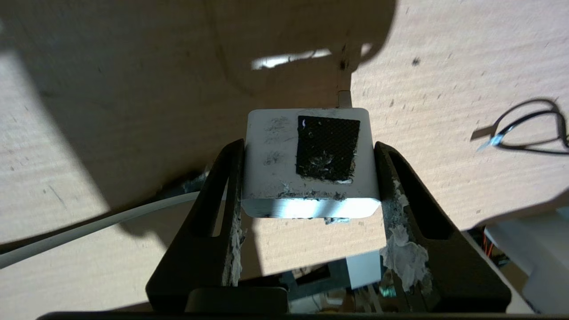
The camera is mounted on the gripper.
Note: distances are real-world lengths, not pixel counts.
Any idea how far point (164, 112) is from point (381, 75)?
0.133 m
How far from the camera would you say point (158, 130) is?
0.179 m
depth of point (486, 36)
0.174 m
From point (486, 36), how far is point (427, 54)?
0.037 m
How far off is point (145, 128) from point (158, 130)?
0.008 m
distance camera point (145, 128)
0.177 m
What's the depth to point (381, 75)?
0.178 m
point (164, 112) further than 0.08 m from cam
yes
